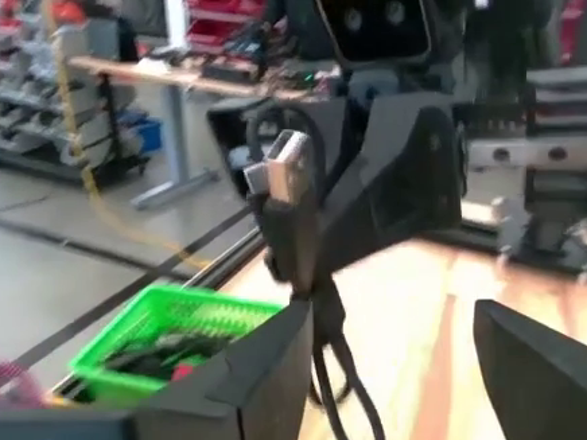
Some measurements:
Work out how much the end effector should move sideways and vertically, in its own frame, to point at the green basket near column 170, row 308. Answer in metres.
Shift 0.183 m left and 0.135 m down.
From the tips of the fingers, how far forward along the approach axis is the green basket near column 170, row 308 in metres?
Roughly 0.258 m.
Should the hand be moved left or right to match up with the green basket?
Easy: left.
